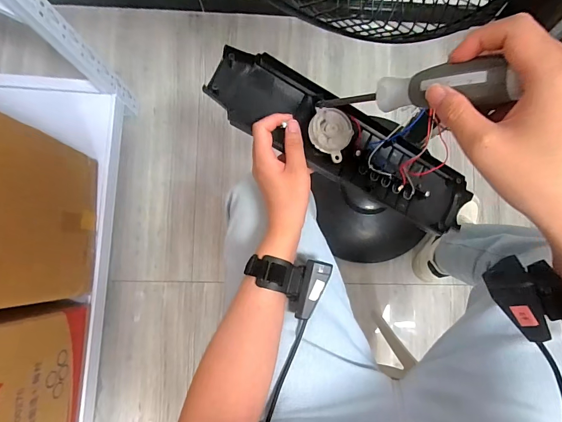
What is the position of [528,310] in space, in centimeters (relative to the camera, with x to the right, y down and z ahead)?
(18.3, 7.4, 24.3)

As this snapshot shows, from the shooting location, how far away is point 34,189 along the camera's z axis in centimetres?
69.5

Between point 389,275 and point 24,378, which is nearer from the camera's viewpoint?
point 24,378

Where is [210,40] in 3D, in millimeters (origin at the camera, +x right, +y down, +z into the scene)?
(-201, -500, 1108)

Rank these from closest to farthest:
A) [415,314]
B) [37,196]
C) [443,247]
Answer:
[37,196], [443,247], [415,314]

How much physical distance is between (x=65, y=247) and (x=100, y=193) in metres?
0.176

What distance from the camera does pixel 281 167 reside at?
401 millimetres

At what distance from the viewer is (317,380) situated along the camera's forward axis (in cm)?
40.8

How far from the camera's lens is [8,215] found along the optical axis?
2.135ft

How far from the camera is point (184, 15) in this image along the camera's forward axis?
111.5cm

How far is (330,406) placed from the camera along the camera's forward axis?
1.330 ft

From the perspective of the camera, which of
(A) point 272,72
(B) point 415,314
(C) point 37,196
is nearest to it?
(A) point 272,72

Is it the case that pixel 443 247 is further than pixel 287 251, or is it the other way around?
pixel 443 247

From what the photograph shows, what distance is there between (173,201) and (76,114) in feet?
0.983

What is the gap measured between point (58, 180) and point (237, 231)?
0.472 meters

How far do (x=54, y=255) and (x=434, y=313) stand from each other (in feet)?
3.009

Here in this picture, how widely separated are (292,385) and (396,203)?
0.880ft

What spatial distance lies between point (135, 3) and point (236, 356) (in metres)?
1.076

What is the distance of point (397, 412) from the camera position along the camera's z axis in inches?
15.89

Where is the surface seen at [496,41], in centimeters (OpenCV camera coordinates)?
(12.8, -10.0, 20.6)

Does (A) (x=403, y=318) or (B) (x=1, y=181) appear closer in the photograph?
(B) (x=1, y=181)

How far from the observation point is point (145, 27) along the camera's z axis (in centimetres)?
112.2

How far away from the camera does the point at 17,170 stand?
658 mm
